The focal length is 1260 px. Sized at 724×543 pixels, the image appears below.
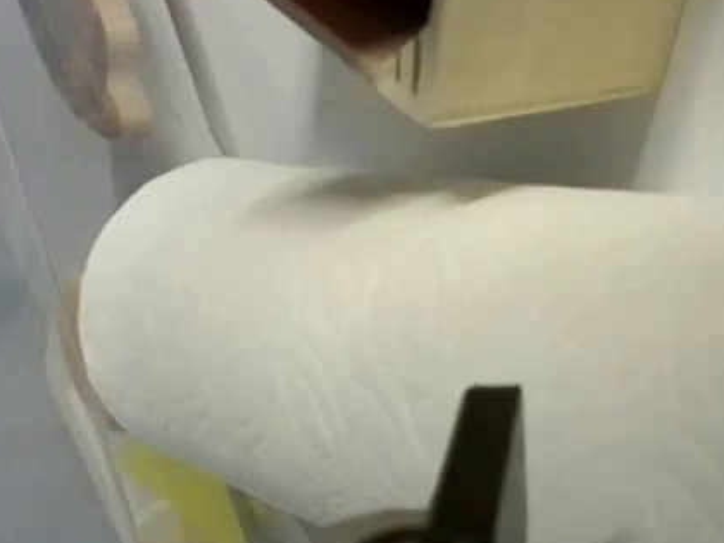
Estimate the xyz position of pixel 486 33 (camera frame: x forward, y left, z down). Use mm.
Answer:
(234, -23, -44)

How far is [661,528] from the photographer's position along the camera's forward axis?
16.6cm

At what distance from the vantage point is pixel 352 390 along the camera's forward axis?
0.723ft

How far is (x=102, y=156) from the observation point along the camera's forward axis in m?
0.450

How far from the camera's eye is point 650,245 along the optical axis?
188 millimetres

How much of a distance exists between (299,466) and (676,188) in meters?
0.103

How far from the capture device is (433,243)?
8.79 inches

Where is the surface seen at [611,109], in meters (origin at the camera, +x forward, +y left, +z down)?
(0.286, -0.057, -0.037)

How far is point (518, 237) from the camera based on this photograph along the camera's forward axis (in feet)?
0.689

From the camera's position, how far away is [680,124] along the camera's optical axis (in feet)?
0.881

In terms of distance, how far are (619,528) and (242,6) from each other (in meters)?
0.292

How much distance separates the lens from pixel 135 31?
45.3cm

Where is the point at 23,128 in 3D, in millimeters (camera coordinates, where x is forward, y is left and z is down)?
(443, 106, -46)

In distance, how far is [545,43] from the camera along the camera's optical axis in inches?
9.59
